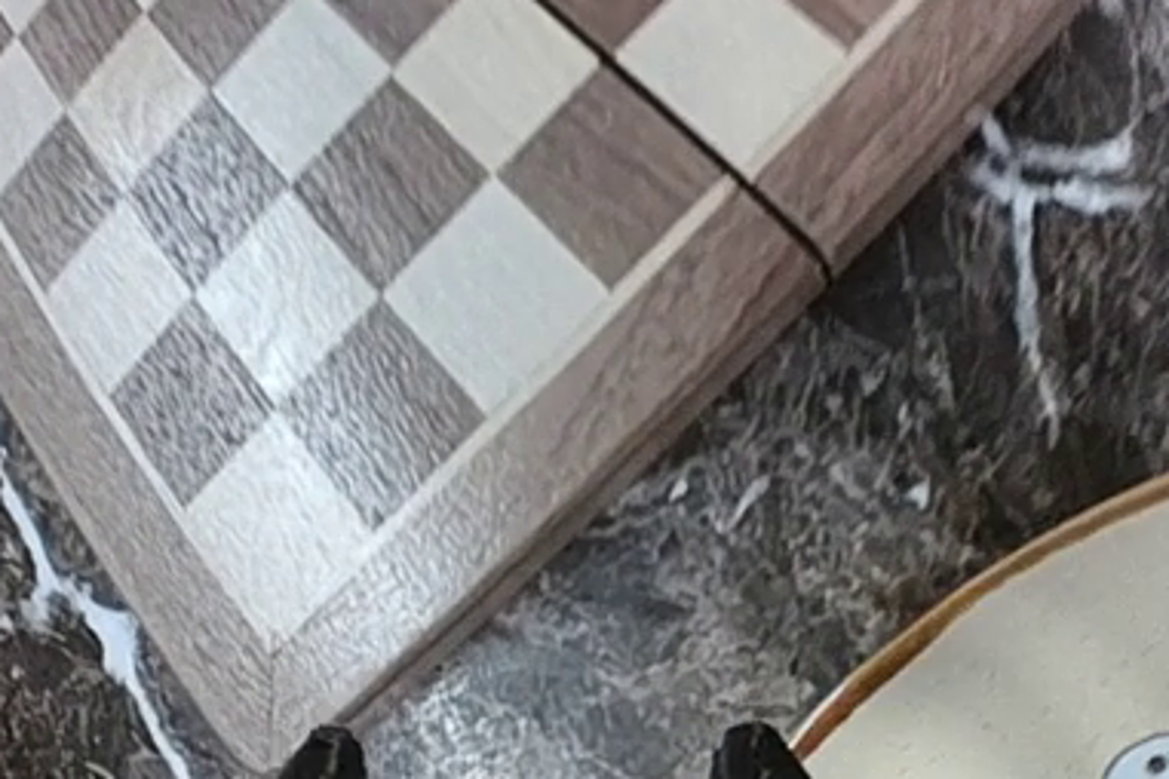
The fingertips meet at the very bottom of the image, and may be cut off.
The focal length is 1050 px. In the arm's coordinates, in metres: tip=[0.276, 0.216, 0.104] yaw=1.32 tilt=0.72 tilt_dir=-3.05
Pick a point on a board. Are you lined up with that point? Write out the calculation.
Board: at (342, 124)
Where the gripper would land, going straight down: (694, 632)
Error right in the image ≈ -0.061 m
Error up in the image ≈ 0.096 m
Image right, in the arm's axes = (cos(yaw), sin(yaw)) = (cos(1.32), sin(1.32)) = (0.248, 0.969)
Image up, in the arm's axes = (-sin(yaw), cos(yaw)) = (-0.969, 0.248)
Move = error right * image right + error up * image up = -0.061 * (0.248, 0.969) + 0.096 * (-0.969, 0.248) = (-0.108, -0.035) m
Target = tip + move = (0.276, 0.216) + (-0.108, -0.035) = (0.168, 0.181) m
Length of the move = sqrt((-0.108)^2 + (-0.035)^2) = 0.114 m
Lined up (within 0.02 m)? 0.114 >= 0.02, so no
